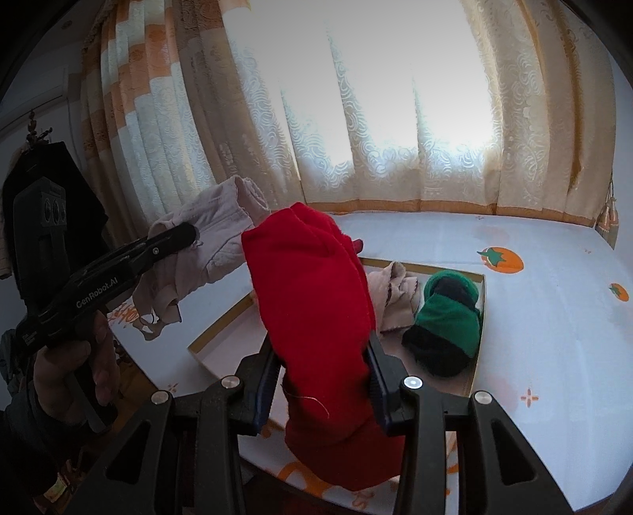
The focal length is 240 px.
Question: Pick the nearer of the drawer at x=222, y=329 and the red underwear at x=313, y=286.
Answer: The red underwear is closest.

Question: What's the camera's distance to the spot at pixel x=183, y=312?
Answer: Close to 398 mm.

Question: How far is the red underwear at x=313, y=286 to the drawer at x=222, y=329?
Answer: ~266 mm

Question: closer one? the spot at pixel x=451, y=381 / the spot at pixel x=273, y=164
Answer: The spot at pixel x=451, y=381 is closer to the camera.

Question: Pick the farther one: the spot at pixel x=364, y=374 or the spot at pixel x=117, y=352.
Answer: The spot at pixel x=117, y=352.

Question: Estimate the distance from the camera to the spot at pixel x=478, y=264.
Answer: 317 mm from the camera.

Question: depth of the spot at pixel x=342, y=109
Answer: Roughly 444 mm.

